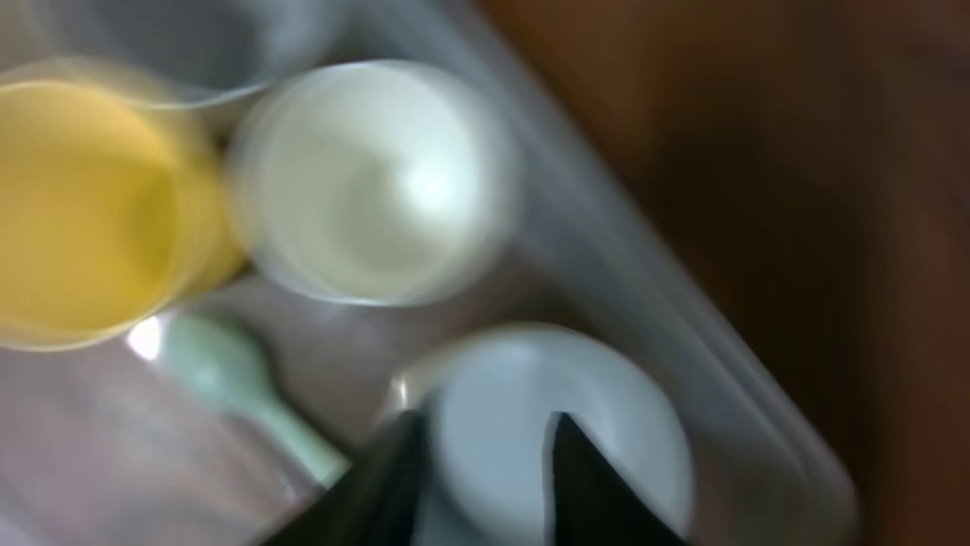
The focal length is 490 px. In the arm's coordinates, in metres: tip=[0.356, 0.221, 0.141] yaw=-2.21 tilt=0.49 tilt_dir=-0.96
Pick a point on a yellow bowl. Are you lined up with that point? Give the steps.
Yellow bowl: at (115, 241)
Spot straight below the gripper: (430, 352)
Error right in the image ≈ -0.126 m
Error up in the image ≈ 0.049 m
Image right, in the arm's axes = (cos(yaw), sin(yaw)) = (cos(-2.21), sin(-2.21)) = (-0.597, -0.803)
Image up, in the arm's axes = (-sin(yaw), cos(yaw)) = (0.803, -0.597)
Move = error right × image right + error up × image up = -0.126 × (-0.597, -0.803) + 0.049 × (0.803, -0.597) = (0.115, 0.072) m
Goal = tip + move = (0.356, 0.221) + (0.115, 0.072) = (0.471, 0.293) m
Length of the move = √(0.115² + 0.072²) = 0.136 m
Lined up (within 0.02 m)? 0.136 ≥ 0.02, so no
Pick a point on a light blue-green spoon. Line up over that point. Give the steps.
Light blue-green spoon: at (214, 357)
Spot straight below the gripper: (430, 352)
Error right in the image ≈ -0.101 m
Error up in the image ≈ -0.002 m
Image right, in the arm's axes = (cos(yaw), sin(yaw)) = (cos(-2.21), sin(-2.21)) = (-0.597, -0.803)
Image up, in the arm's axes = (-sin(yaw), cos(yaw)) = (0.803, -0.597)
Move = error right × image right + error up × image up = -0.101 × (-0.597, -0.803) + (-0.002) × (0.803, -0.597) = (0.059, 0.082) m
Goal = tip + move = (0.356, 0.221) + (0.059, 0.082) = (0.415, 0.303) m
Length of the move = √(0.059² + 0.082²) = 0.101 m
Lined up before the move (within 0.02 m)? 0.101 ≥ 0.02, so no
